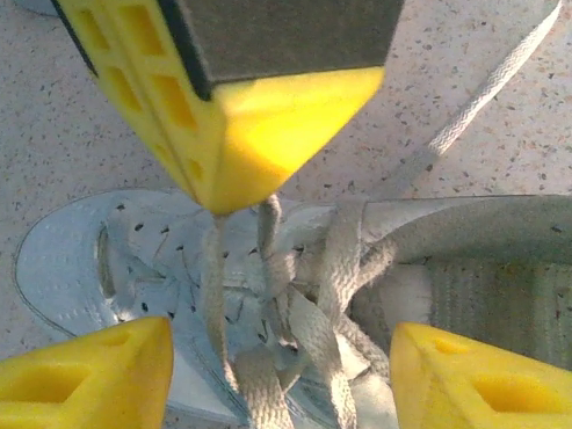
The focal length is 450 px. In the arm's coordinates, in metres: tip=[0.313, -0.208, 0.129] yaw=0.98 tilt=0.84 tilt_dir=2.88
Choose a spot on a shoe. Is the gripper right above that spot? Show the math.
Shoe: at (302, 292)
Spot straight below the gripper: (294, 345)
Gap right in the picture ≈ -0.001 m
Gap up in the picture ≈ 0.012 m
Picture right, in the arm's axes = (cos(yaw), sin(yaw)) = (cos(0.98), sin(0.98)) = (0.557, 0.830)
Picture up, in the arm's axes = (-sin(yaw), cos(yaw)) = (-0.830, 0.557)
Move = gap right * picture right + gap up * picture up = -0.001 * (0.557, 0.830) + 0.012 * (-0.830, 0.557) = (-0.011, 0.006) m
New position = tip + move = (0.313, -0.208) + (-0.011, 0.006) = (0.302, -0.202) m
Length of the move = sqrt((-0.011)^2 + 0.006^2) = 0.013 m
Lined up (within 0.02 m)? 0.013 < 0.02, so yes
